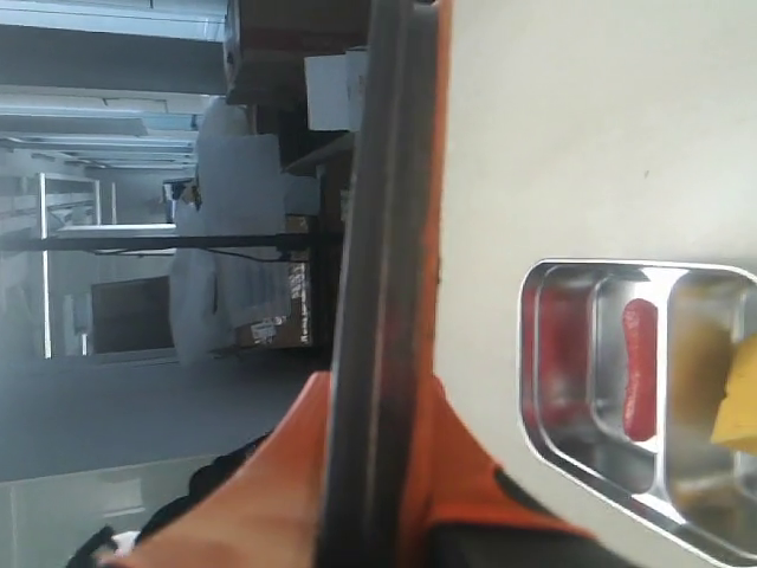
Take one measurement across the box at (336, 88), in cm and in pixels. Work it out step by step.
True span ≈ 18.3 cm
Edge pixels: (336, 56), (336, 129)
Span in pixels = 129 − 56 = 73 px
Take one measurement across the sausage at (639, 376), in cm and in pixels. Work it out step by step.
True span ≈ 9.5 cm
Edge pixels: (639, 298), (639, 440)
Span in pixels = 440 − 298 = 142 px
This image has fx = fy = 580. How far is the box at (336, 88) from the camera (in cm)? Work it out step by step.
Distance from the camera = focal length × true span / span in pixels = 580 × 18.3 / 73 = 145.4 cm
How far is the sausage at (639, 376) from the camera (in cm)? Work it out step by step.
Distance from the camera = focal length × true span / span in pixels = 580 × 9.5 / 142 = 38.8 cm
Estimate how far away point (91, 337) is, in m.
2.574
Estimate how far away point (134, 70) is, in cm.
275.1
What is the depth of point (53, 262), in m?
3.263
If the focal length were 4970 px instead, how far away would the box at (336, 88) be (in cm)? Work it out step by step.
Distance from the camera = focal length × true span / span in pixels = 4970 × 18.3 / 73 = 1245.9 cm
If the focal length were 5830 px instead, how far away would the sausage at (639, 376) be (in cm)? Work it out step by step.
Distance from the camera = focal length × true span / span in pixels = 5830 × 9.5 / 142 = 390.0 cm
